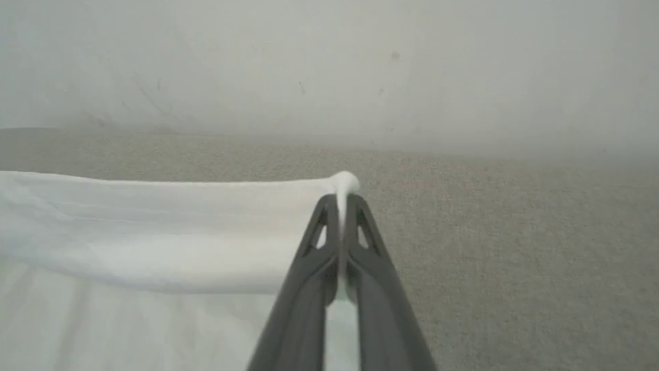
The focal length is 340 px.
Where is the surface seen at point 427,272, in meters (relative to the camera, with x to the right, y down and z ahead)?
(0.069, 0.061, 0.231)

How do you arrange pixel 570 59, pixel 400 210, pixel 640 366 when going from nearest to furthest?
pixel 640 366 → pixel 400 210 → pixel 570 59

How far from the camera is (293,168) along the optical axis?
1.181 feet

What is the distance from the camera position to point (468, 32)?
0.379m

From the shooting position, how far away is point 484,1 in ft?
1.168

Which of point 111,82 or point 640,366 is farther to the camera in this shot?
point 111,82

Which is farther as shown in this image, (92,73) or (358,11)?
(92,73)

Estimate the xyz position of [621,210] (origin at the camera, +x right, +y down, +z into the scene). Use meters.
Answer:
(0.228, 0.019, 0.246)

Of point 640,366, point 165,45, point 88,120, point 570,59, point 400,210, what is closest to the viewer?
point 640,366

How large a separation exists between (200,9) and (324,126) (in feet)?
0.734

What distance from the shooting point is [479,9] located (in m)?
0.362

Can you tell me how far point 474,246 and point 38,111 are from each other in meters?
0.800

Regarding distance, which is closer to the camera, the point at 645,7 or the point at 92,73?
the point at 645,7

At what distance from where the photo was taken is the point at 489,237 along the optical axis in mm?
247

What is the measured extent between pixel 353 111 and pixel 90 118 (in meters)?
0.493

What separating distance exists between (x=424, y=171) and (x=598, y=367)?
19.8cm

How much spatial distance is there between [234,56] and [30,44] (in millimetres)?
363

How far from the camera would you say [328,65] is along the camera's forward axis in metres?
0.448

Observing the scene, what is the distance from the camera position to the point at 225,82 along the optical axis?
0.504 m

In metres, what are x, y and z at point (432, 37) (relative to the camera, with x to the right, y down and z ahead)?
(0.123, -0.176, 0.394)

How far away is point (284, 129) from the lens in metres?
0.535

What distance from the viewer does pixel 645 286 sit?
0.643 ft

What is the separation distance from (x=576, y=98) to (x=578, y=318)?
321 mm
